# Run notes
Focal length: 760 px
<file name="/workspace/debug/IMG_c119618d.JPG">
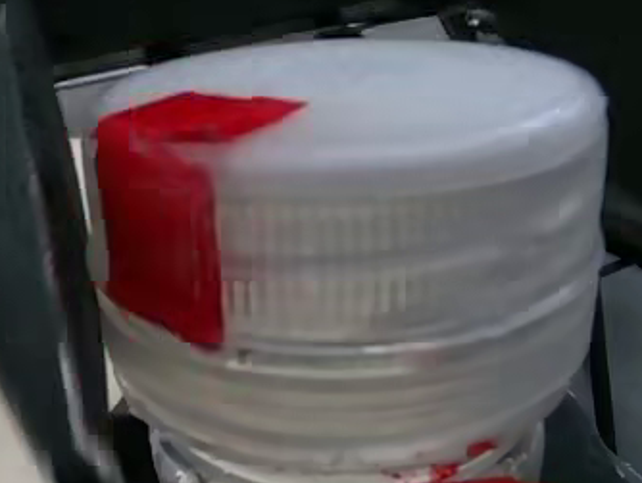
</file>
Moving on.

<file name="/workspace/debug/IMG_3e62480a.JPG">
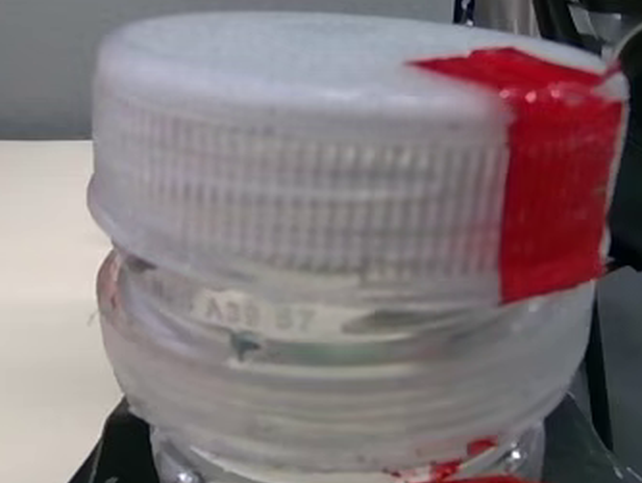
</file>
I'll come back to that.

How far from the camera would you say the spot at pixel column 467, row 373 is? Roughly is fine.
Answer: roughly 0.06 m
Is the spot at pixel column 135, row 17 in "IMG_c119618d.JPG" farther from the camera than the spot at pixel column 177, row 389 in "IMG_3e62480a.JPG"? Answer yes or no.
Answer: yes
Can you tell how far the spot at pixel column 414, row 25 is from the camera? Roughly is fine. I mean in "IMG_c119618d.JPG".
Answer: roughly 0.11 m
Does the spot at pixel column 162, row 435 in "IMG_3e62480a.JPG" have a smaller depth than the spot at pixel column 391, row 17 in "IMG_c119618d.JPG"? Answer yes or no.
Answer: yes
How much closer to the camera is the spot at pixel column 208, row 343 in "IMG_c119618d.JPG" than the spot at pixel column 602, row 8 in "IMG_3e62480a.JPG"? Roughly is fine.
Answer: 0.22 m
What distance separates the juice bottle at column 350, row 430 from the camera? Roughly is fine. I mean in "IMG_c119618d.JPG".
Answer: roughly 0.05 m
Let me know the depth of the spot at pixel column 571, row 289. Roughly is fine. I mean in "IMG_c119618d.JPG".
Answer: roughly 0.06 m
